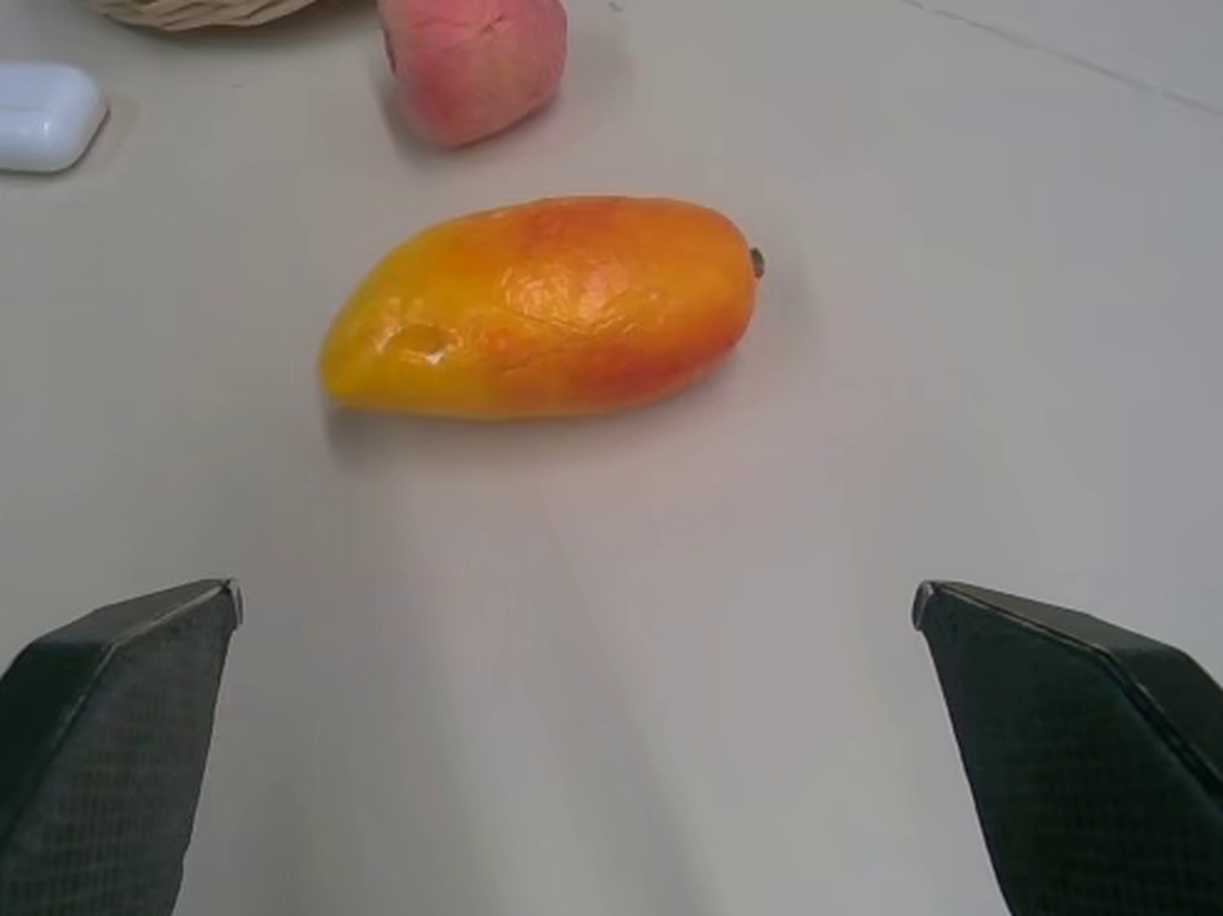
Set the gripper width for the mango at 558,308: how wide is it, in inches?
2.1
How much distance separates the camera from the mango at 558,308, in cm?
22.9
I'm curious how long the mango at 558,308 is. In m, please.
0.099
